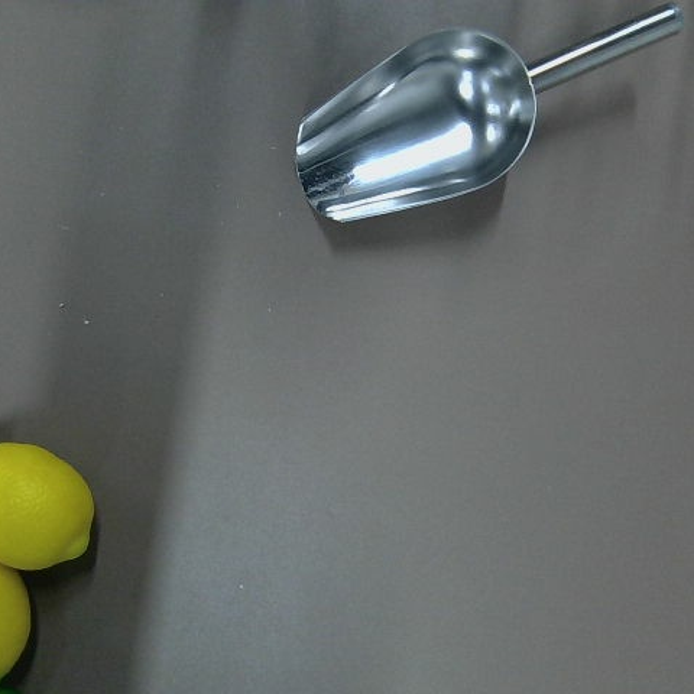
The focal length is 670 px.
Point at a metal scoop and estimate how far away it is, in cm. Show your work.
Location: (434, 123)
Edges: (456, 30), (520, 156)
Size in pixels = sqrt((520 - 456)**2 + (156 - 30)**2) = 141 px
Actual size ~ 8.5 cm
Distance = focal length * actual size / size in pixels = 670 * 8.5 / 141 = 40.4 cm
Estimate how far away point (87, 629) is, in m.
0.434
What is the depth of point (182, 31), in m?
0.436
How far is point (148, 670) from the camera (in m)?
0.436
